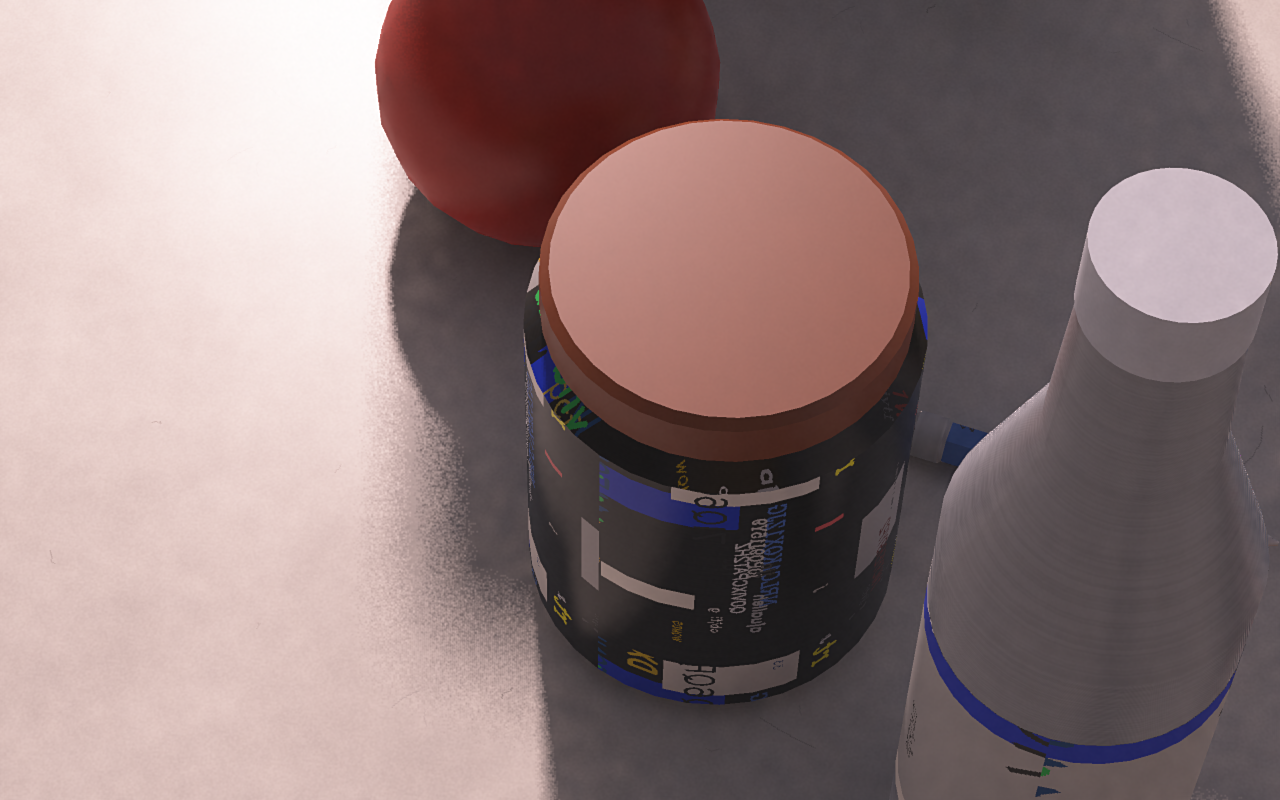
Compute the depth of the jar at (720, 408) in camera coordinates. I need it in inches. Tell me briefly.
25.2 inches, roughly.
Find the true width of the jar at (720, 408). I need it in inches. Tell me briefly.
Somewhere near 3.1 inches.
